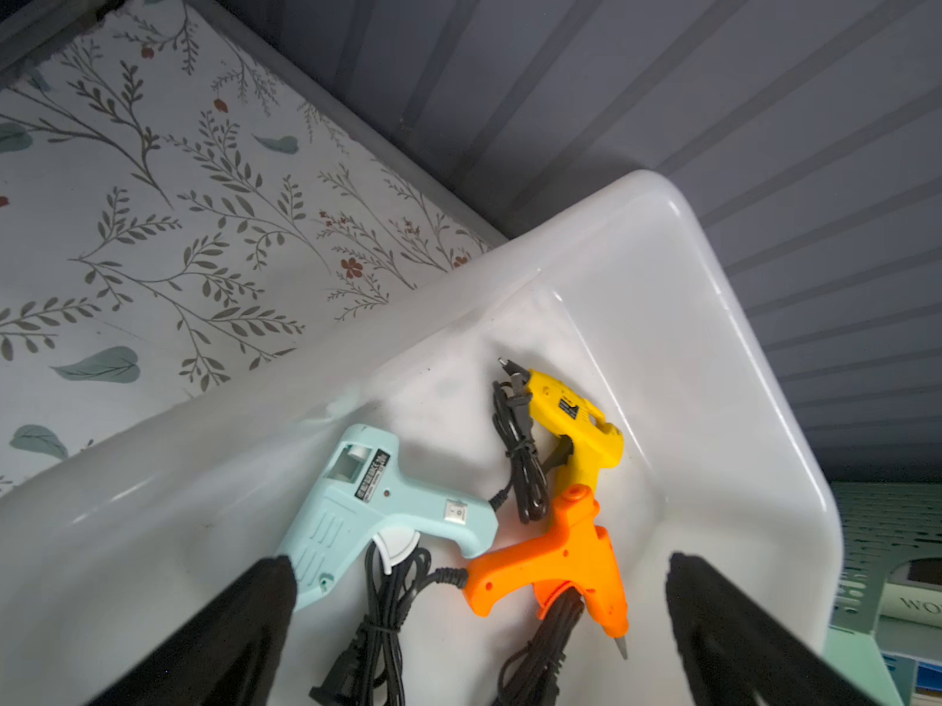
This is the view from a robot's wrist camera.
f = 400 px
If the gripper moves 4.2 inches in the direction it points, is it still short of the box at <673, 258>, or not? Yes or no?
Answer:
Yes.
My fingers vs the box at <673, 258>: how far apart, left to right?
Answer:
Approximately 5.6 inches right.
